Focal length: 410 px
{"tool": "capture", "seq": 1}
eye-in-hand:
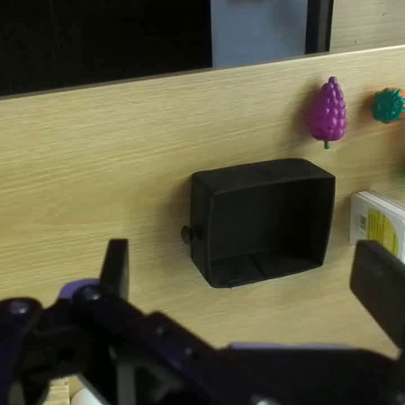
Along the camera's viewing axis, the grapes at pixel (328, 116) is 19.8 inches out.
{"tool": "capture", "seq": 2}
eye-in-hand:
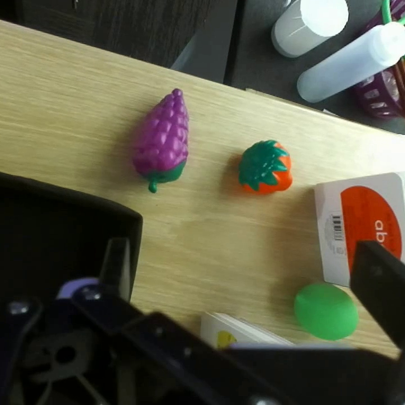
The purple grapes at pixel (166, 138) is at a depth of 12.1 inches.
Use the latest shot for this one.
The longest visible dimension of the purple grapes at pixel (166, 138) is 2.7 inches.
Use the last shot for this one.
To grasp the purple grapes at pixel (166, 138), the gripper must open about 1.6 inches.
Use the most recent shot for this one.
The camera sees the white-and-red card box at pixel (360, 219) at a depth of 13.1 inches.
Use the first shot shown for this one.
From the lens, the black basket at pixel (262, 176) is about 19.9 inches away.
